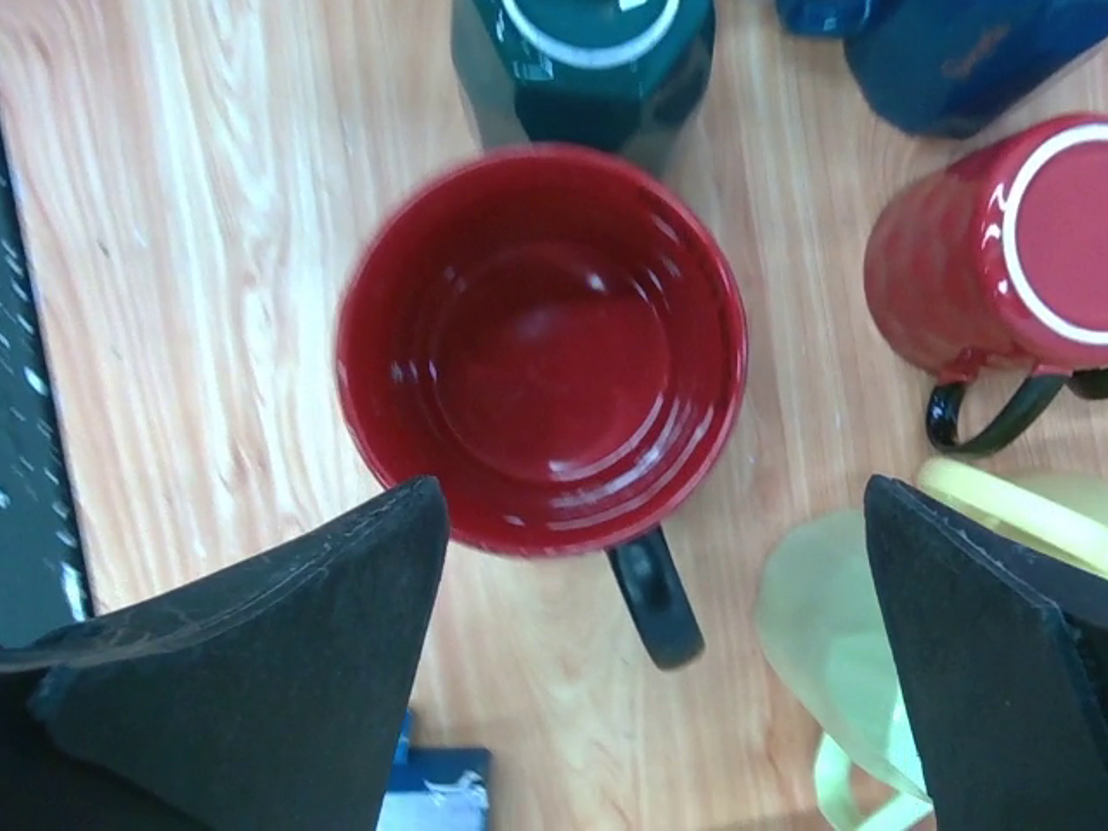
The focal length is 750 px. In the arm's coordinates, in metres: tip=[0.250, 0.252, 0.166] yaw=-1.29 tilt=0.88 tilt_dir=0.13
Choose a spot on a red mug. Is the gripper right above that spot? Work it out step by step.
Red mug: at (542, 324)
Going straight down, the gripper lands at: (586, 458)
Gap right in the picture ≈ -0.016 m
Gap up in the picture ≈ 0.047 m
Picture right, in the arm's axes = (cos(yaw), sin(yaw)) = (cos(-1.29), sin(-1.29)) = (0.277, -0.961)
Picture up, in the arm's axes = (-sin(yaw), cos(yaw)) = (0.961, 0.277)
Move = gap right × picture right + gap up × picture up = -0.016 × (0.277, -0.961) + 0.047 × (0.961, 0.277) = (0.041, 0.028) m
New position = tip + move = (0.250, 0.252) + (0.041, 0.028) = (0.291, 0.280) m
Length of the move = √(0.041² + 0.028²) = 0.050 m
Lined up (within 0.02 m)? 0.050 ≥ 0.02, so no
